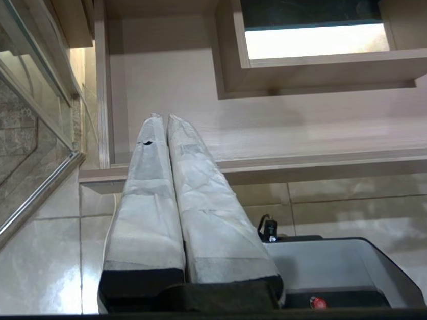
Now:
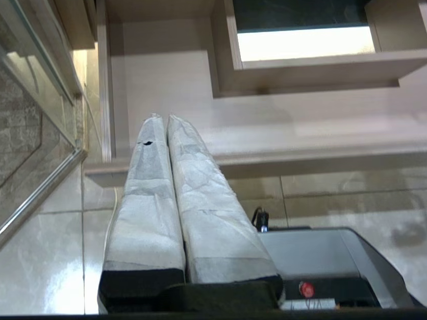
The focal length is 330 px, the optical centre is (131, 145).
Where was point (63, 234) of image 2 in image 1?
[60, 241]
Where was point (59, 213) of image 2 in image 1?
[56, 219]
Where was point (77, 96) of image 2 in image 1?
[75, 96]
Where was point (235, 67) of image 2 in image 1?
[243, 66]
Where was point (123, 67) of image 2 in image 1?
[122, 66]
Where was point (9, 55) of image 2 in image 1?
[1, 55]
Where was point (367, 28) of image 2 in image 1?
[381, 25]
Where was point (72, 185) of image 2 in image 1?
[69, 189]
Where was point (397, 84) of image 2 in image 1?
[413, 85]
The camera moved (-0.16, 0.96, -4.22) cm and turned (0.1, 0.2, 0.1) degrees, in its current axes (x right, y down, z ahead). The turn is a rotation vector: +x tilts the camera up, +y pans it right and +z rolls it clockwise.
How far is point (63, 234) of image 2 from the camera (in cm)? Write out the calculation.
In image 1: (60, 241)
Lens distortion: small
Corrected for the turn = (60, 241) rotated by (-0.1, -0.2, -0.1) degrees = (59, 242)
Parallax in y = 242 - 234 = 8 px, too small to triangulate
Depth ≈ 88.9 cm
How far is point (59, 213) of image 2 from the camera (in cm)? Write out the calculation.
In image 1: (56, 219)
Lens distortion: small
Corrected for the turn = (56, 219) rotated by (-0.1, -0.2, -0.1) degrees = (55, 220)
Parallax in y = 220 - 213 = 7 px, too small to triangulate
Depth ≈ 90.5 cm
